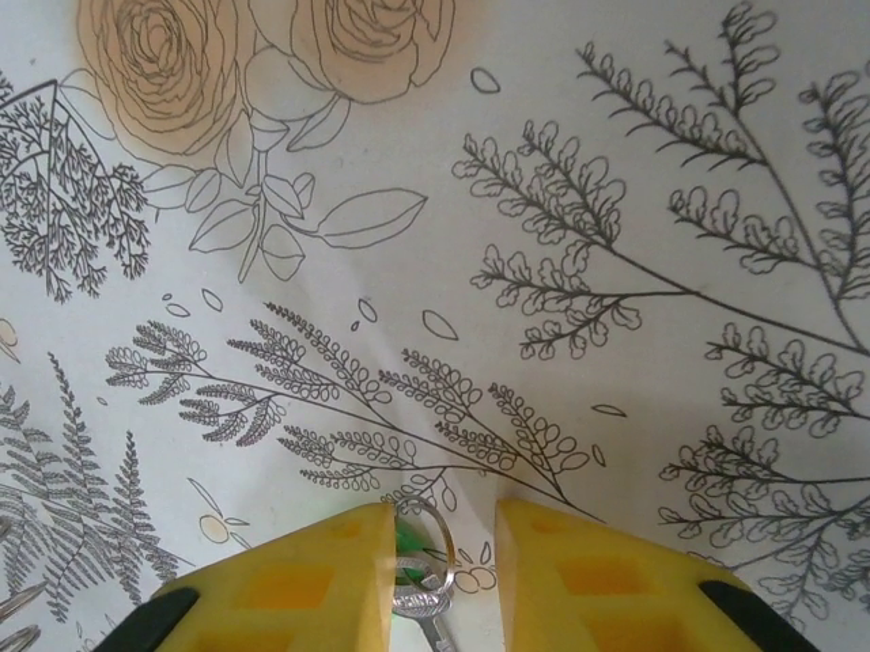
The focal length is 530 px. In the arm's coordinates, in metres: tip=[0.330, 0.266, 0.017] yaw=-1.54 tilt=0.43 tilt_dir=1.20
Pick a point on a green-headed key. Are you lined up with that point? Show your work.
Green-headed key: at (415, 577)
Going straight down, the gripper lands at: (453, 515)
Gap right in the picture: about -0.009 m
Gap up in the picture: about -0.018 m
Picture right, in the arm's axes = (cos(yaw), sin(yaw)) = (cos(-1.54), sin(-1.54)) = (0.031, -1.000)
Picture up, in the arm's axes = (-sin(yaw), cos(yaw)) = (1.000, 0.031)
Move = gap right * picture right + gap up * picture up = -0.009 * (0.031, -1.000) + (-0.018) * (1.000, 0.031) = (-0.018, 0.008) m
Goal = tip + move = (0.330, 0.266) + (-0.018, 0.008) = (0.312, 0.274) m
Distance to move = sqrt((-0.018)^2 + 0.008^2) = 0.01970 m
Lined up (within 0.02 m)? 0.01970 < 0.02, so yes
